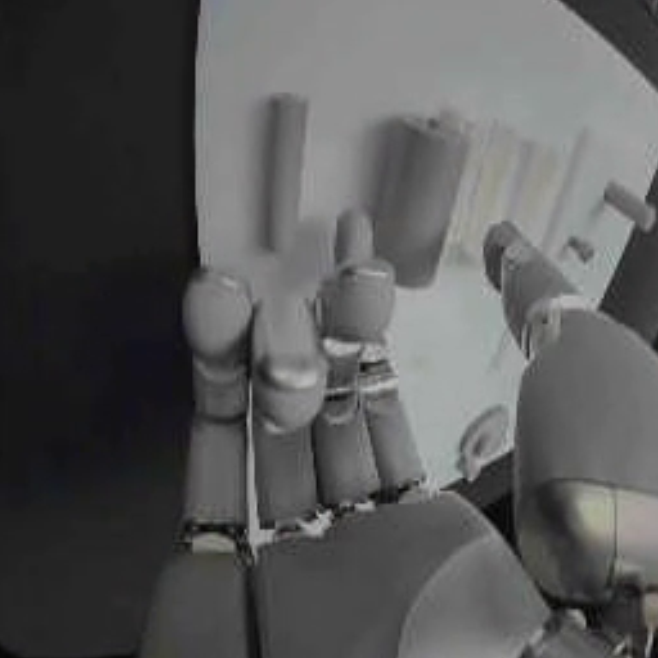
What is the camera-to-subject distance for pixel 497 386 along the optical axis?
0.290 meters

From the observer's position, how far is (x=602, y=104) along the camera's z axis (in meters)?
0.158

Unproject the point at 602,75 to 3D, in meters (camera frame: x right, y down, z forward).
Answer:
(0.167, -0.132, 0.146)

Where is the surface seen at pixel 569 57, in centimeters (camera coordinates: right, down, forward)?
(12.9, -12.6, 13.7)

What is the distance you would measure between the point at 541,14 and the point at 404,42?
0.265 ft

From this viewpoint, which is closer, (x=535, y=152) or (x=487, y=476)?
(x=535, y=152)

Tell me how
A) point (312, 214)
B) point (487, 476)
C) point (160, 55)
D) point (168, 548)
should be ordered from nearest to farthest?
1. point (160, 55)
2. point (312, 214)
3. point (168, 548)
4. point (487, 476)

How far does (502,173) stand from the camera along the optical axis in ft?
0.497

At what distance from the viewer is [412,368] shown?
0.756 ft

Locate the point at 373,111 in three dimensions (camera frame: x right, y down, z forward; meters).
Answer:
(0.016, -0.074, 0.136)

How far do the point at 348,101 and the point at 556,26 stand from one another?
0.123 m

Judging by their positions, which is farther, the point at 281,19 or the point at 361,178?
the point at 361,178

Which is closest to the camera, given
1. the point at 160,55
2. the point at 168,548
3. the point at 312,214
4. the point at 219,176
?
the point at 160,55

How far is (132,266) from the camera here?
0.142m

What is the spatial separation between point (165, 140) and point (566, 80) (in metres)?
0.208

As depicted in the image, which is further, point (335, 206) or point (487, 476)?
point (487, 476)

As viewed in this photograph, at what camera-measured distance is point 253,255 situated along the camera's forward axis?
0.155 metres

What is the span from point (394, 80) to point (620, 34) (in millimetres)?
175

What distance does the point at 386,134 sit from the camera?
14.3 cm

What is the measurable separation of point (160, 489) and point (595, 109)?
34.8cm

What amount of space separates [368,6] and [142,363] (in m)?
0.164

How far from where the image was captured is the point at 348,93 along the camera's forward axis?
0.423 feet

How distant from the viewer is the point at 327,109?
0.130 metres
